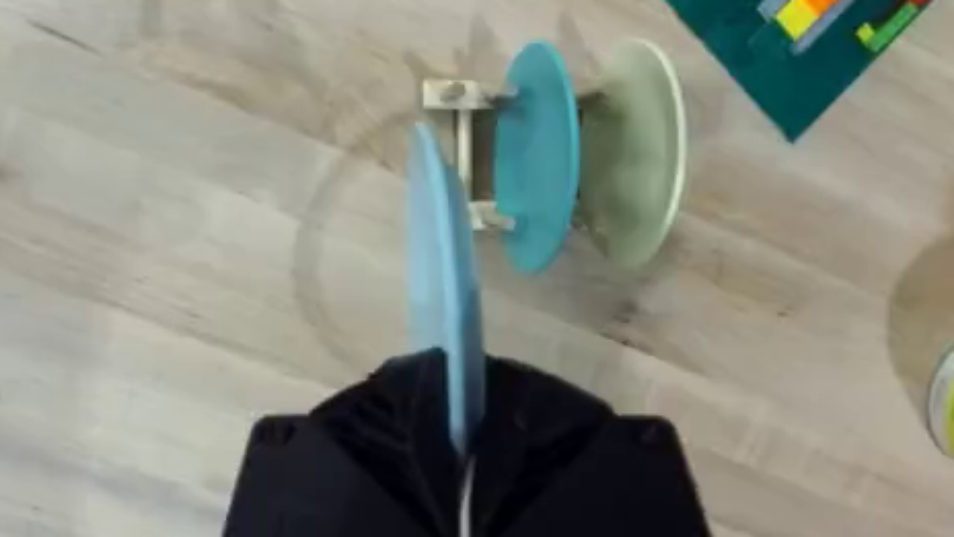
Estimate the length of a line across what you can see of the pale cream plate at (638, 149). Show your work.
Actual size ≈ 11.2 cm
Edge pixels: (633, 40), (633, 268)
Size in the image = 268 - 40 = 228 px
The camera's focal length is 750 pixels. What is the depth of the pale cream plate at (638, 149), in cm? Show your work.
Depth = focal length * actual size / size in the image = 750 * 11.2 / 228 = 36.8 cm
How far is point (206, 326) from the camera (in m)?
0.449
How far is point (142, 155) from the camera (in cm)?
42.4
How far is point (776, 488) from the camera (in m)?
0.512
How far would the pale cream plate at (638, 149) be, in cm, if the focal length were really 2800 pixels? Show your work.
Depth = focal length * actual size / size in the image = 2800 * 11.2 / 228 = 137.5 cm
